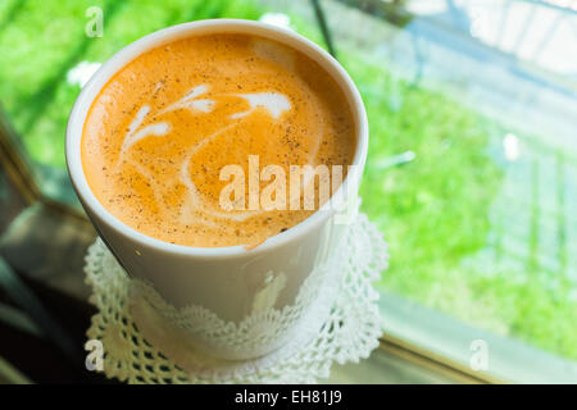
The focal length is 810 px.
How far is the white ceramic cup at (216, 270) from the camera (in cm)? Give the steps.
Opposite edges: (227, 19), (227, 360)
Real span ≈ 9.9 cm
Span in the image = 360 - 19 = 341 px
Distance from the camera = focal length × real span / span in the image = 810 × 9.9 / 341 = 23.5 cm
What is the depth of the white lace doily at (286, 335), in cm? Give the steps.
Opposite edges: (90, 324), (378, 296)
Real span ≈ 10.2 cm
Span in the image = √((378 - 90)² + (324 - 296)²) = 289 px
Distance from the camera = focal length × real span / span in the image = 810 × 10.2 / 289 = 28.6 cm
